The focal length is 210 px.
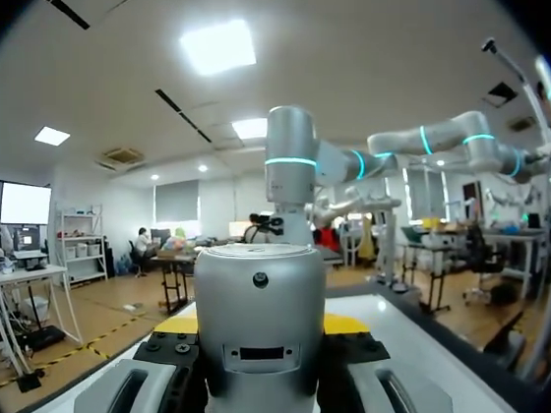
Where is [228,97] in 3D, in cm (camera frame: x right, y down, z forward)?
(-57.6, -140.7, 237.0)

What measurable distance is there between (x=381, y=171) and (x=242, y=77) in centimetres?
202.0

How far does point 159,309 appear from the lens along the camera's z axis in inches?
86.07

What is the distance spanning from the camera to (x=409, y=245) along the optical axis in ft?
6.605

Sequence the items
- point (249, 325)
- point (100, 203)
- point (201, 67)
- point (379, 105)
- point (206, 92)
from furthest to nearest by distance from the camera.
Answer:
point (100, 203), point (379, 105), point (206, 92), point (201, 67), point (249, 325)

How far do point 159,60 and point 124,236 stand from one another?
4604mm

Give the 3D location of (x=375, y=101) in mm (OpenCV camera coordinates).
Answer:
(1418, -1511, 2451)

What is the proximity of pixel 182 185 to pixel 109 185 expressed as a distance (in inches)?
79.95

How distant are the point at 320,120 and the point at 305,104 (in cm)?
54.1

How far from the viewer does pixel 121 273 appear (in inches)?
155.96

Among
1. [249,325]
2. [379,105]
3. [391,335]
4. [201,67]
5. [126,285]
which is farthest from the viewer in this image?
[126,285]

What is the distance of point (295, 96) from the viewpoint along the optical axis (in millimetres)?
2468

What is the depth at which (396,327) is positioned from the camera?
0.340m

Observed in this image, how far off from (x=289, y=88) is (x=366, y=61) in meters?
1.007

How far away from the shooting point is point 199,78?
1879 millimetres

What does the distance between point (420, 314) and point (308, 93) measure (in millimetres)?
2659

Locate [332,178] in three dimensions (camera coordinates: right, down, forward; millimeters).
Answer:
(127, -64, 455)

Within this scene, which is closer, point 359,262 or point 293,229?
point 293,229

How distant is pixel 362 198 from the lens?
1478mm

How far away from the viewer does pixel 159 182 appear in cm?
502.1

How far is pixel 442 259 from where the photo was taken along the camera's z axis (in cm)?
183.3

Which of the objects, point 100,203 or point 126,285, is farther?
point 100,203
